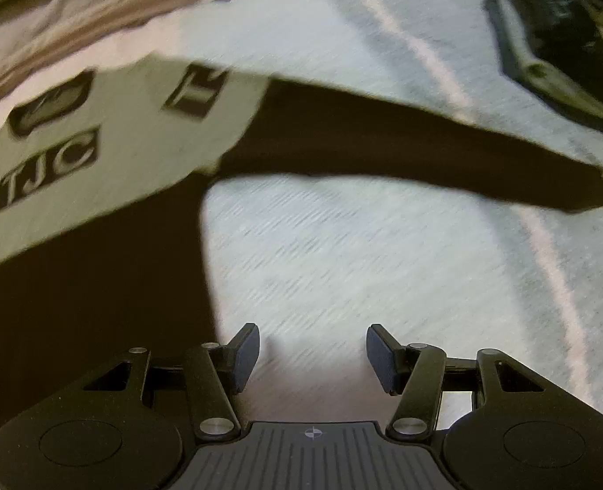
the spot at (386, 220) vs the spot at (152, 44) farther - The spot at (152, 44)
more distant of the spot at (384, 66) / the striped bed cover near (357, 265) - The spot at (384, 66)
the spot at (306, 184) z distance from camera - 22 cm
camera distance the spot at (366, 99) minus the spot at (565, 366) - 8 cm
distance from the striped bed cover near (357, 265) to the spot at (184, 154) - 15 cm
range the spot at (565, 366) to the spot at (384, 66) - 29 cm
